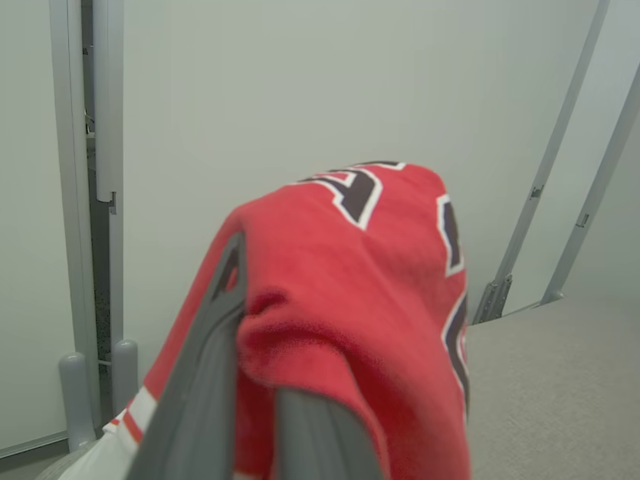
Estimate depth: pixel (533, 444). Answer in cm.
The depth is 40.5 centimeters.
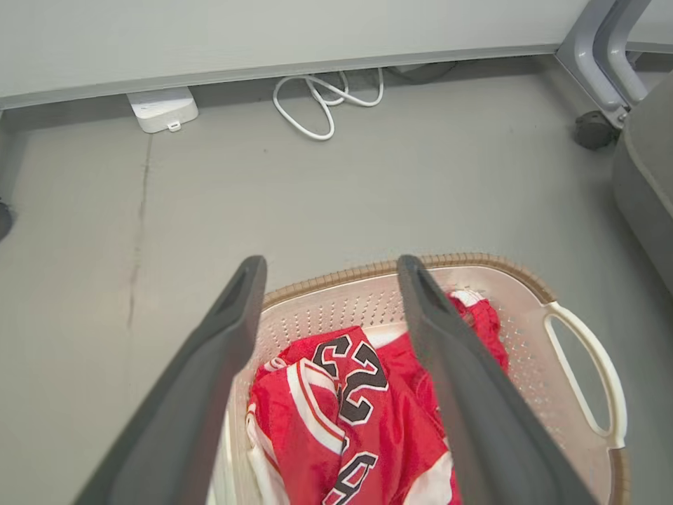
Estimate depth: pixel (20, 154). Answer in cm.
The depth is 51.3 centimeters.
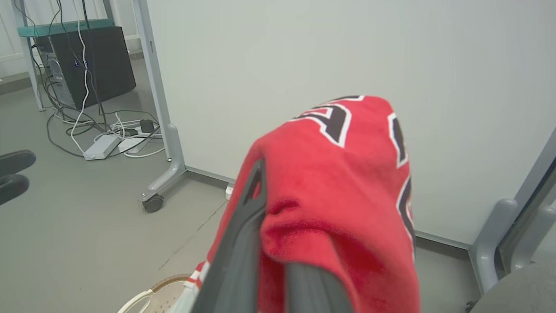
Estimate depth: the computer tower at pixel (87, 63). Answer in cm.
The depth is 146.6 centimeters.
